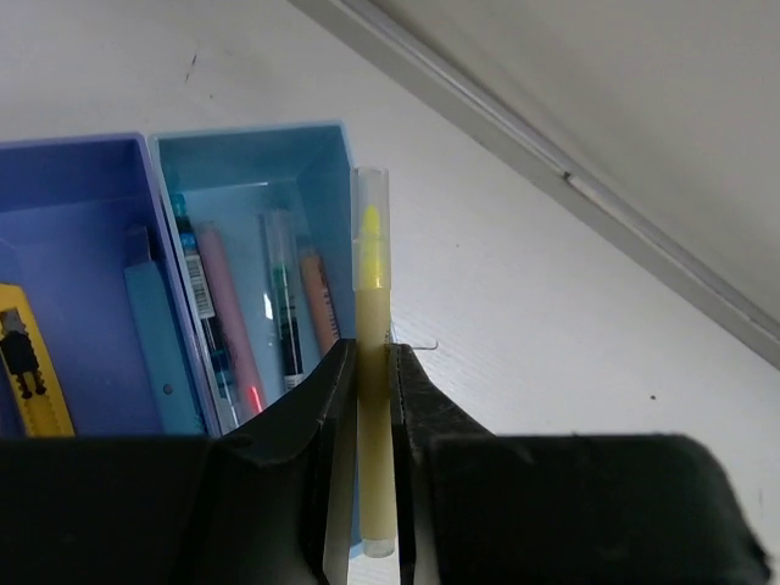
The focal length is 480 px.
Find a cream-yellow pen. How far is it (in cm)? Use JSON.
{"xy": [369, 182], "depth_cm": 15.5}
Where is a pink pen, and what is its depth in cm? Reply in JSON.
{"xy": [210, 240], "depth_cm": 22.9}
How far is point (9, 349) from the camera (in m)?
0.186
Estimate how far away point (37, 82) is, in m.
0.215
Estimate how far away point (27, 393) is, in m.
0.186
